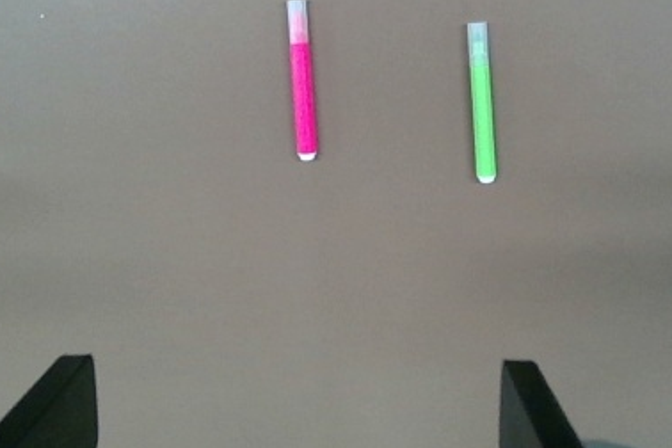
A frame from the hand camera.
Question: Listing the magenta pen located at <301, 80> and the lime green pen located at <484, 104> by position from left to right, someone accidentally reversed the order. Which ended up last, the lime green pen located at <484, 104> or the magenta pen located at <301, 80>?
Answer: The magenta pen

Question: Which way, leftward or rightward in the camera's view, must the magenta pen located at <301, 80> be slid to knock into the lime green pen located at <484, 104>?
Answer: Rightward

